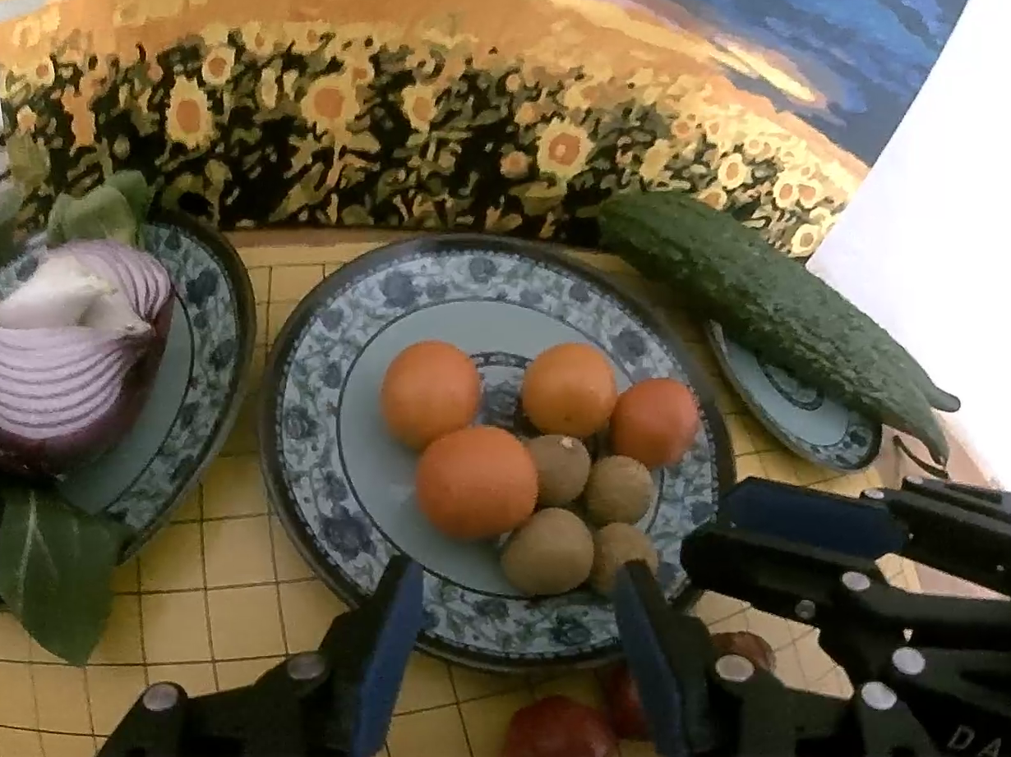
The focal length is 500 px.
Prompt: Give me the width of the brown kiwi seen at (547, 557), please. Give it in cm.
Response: roughly 2.7 cm

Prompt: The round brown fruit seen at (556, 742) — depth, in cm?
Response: roughly 11.4 cm

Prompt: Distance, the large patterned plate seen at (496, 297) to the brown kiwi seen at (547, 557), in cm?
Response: roughly 12.0 cm

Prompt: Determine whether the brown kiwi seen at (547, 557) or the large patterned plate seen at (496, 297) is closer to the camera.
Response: the brown kiwi

